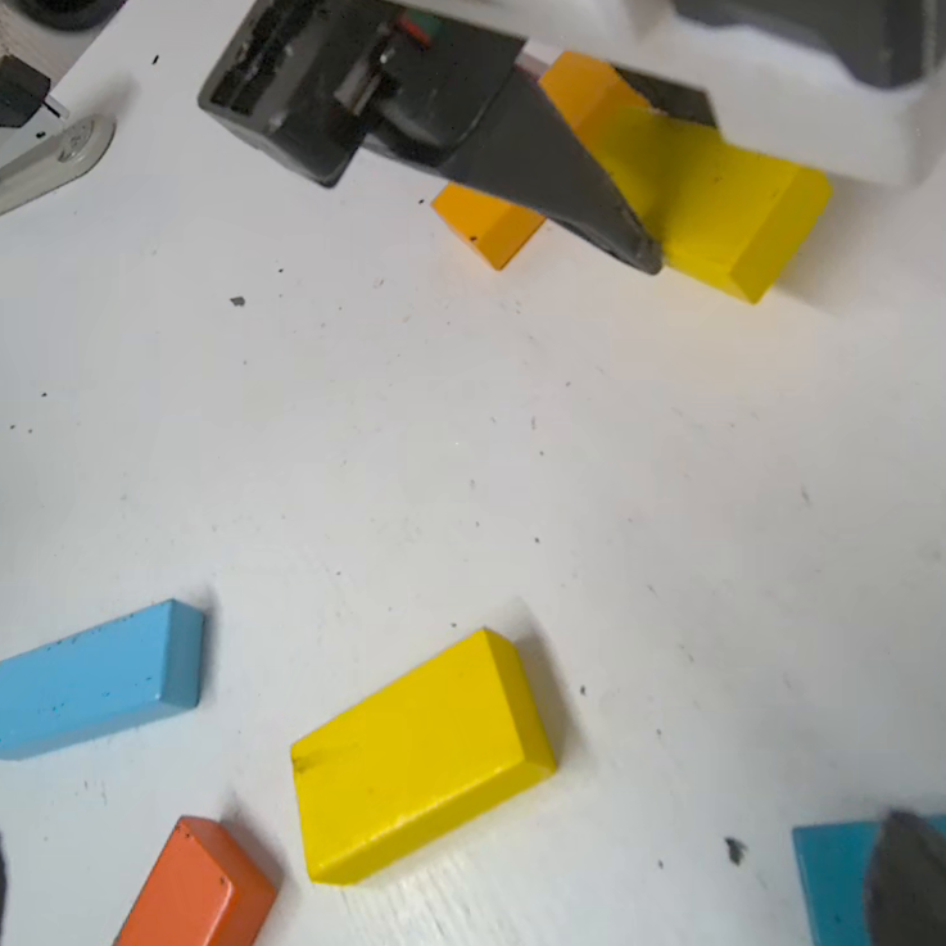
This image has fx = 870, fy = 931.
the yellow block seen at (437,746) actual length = 2.4 in
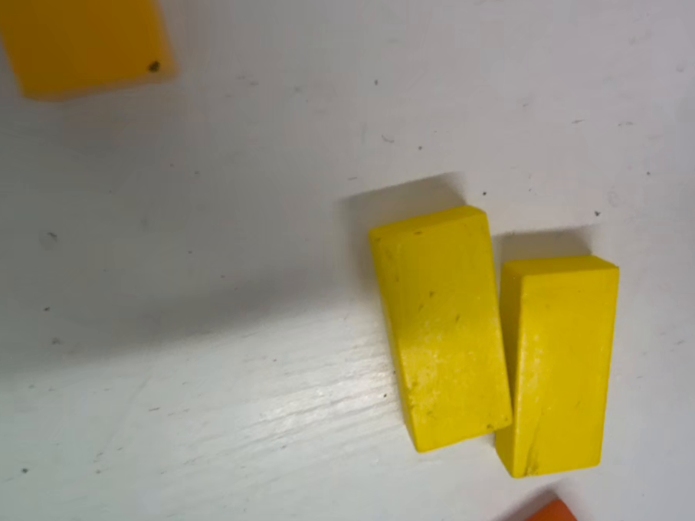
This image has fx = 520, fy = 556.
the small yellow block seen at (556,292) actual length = 2.5 in
